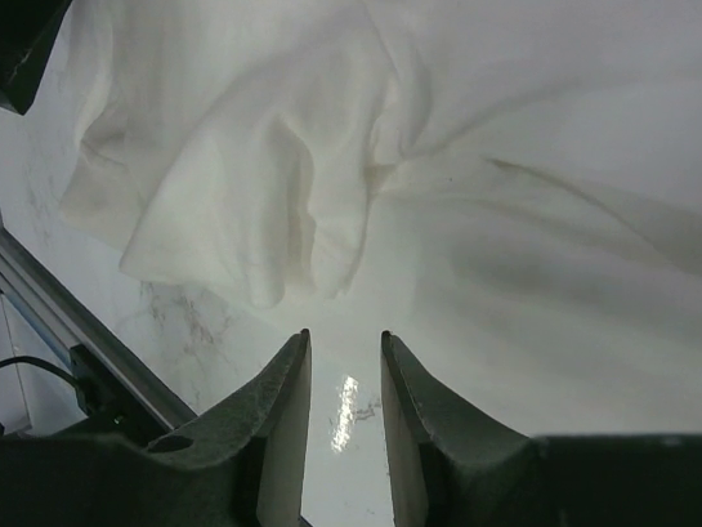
Operator: What's the depth of the point at x=428, y=13 in this frame? Measure in centimeters. Reply in plain English.
Robot: It's roughly 14.7 centimetres from the lens.
Operator: the depth at the point at x=526, y=396? Measure in centimeters. Reply in plain English.
Robot: It's about 15.9 centimetres away.
Operator: In terms of distance to the camera, which is greater: the point at x=390, y=57 or the point at x=133, y=84? Reply in plain English.
Robot: The point at x=133, y=84, I'd say.
Operator: Range to the point at x=477, y=49? Measure in centimeters. Reply in plain English.
Robot: About 14.1 centimetres.
Operator: I'm checking: the point at x=164, y=210 further than 11 centimetres from the camera? (yes/no)
Robot: yes
